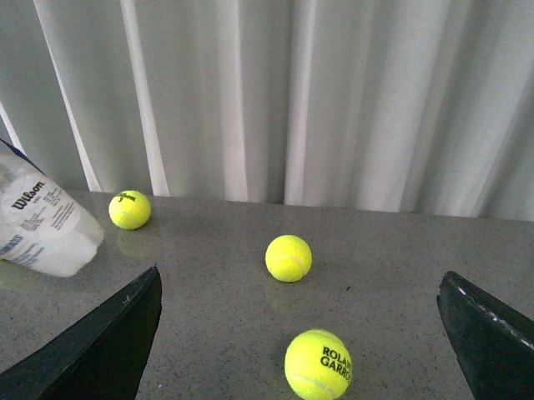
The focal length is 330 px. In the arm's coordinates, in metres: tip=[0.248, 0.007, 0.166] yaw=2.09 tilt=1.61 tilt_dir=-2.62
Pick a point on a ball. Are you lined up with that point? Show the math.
Ball: at (318, 357)
Going straight down, the gripper lands: below the image
Offset right in the image ~ 0.036 m
Offset up in the image ~ 0.134 m
Image right, in the arm's axes = (cos(yaw), sin(yaw)) = (cos(2.09), sin(2.09)) = (-0.496, 0.868)
Image up, in the arm's axes = (-sin(yaw), cos(yaw)) = (-0.868, -0.496)
Move = offset right * image right + offset up * image up = 0.036 * (-0.496, 0.868) + 0.134 * (-0.868, -0.496) = (-0.134, -0.035) m
Goal = tip + move = (0.248, 0.007) + (-0.134, -0.035) = (0.114, -0.028) m
Length of the move = sqrt((-0.134)**2 + (-0.035)**2) = 0.138 m
Lined up (within 0.02 m)? 0.138 >= 0.02, so no
